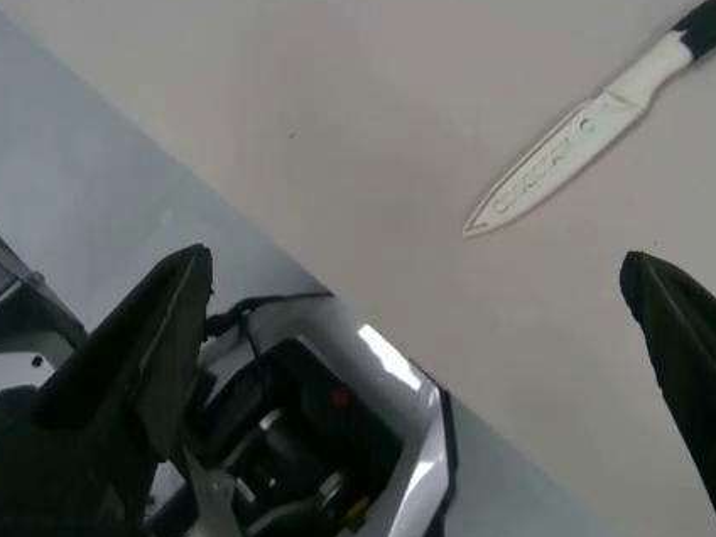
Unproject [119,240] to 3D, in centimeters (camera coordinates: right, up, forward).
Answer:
(-61.6, 7.2, 144.0)

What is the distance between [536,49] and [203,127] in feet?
0.75

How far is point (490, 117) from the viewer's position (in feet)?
1.09

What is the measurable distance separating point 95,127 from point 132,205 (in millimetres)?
271

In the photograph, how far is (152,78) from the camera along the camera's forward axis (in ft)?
1.37

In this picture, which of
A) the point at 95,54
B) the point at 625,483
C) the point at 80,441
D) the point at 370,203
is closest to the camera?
the point at 80,441

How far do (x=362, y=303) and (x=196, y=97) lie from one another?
200mm

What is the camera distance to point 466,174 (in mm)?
330

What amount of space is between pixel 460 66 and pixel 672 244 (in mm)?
166

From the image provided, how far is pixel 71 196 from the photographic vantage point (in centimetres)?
152.3

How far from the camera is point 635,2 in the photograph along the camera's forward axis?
0.33 metres

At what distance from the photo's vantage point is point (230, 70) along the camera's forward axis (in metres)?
0.40

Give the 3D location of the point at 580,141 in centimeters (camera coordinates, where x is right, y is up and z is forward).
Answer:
(12.7, 7.3, 31.2)

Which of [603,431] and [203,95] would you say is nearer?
[603,431]

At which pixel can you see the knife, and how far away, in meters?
(610, 115), 0.310 meters

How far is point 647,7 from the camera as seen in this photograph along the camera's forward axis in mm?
322

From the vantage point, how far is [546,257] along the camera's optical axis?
0.30m

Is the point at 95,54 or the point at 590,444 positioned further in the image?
the point at 95,54
